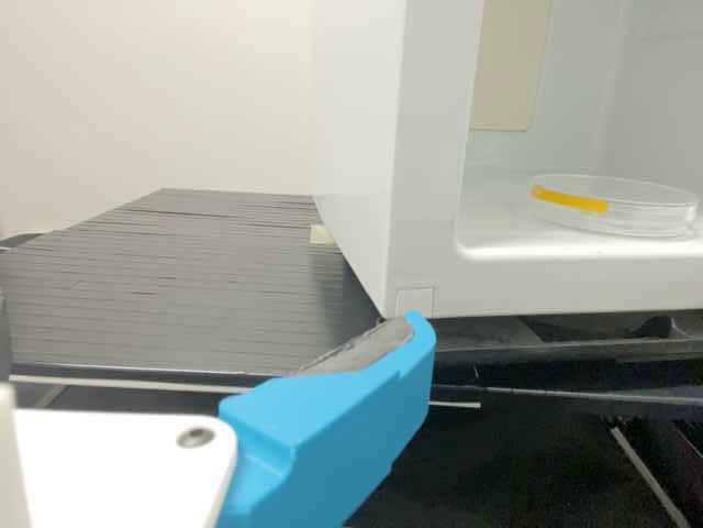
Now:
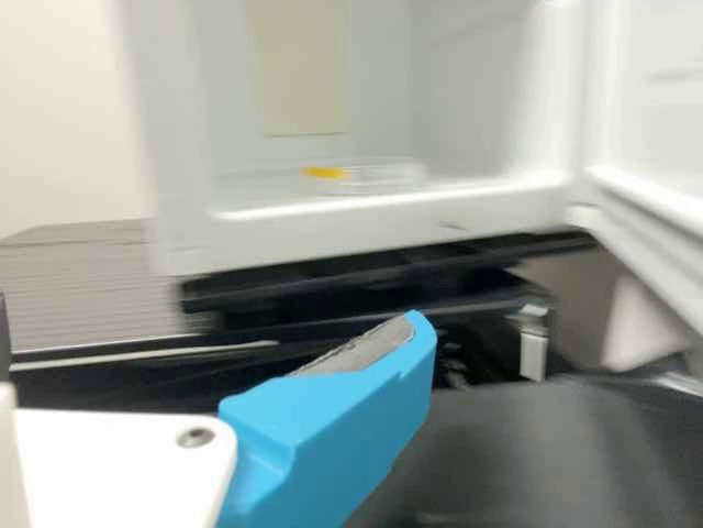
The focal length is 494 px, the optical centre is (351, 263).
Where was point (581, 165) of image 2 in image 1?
out of view
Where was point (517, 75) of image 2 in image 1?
out of view
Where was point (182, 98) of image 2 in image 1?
[450, 108]
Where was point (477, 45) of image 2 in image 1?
out of view
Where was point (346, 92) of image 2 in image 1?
[536, 89]
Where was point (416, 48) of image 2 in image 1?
[632, 44]
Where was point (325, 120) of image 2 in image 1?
[506, 119]
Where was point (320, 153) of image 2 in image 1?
[492, 156]
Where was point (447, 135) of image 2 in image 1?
[666, 154]
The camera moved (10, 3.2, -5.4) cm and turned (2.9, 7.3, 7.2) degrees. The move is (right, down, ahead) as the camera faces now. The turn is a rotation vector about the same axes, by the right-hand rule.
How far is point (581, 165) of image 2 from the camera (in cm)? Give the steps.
Same point in image 1: out of view, so can't triangulate
Depth ≈ 35.6 cm
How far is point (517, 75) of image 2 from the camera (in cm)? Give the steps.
Same point in image 1: out of view, so can't triangulate
Depth ≈ 39.7 cm
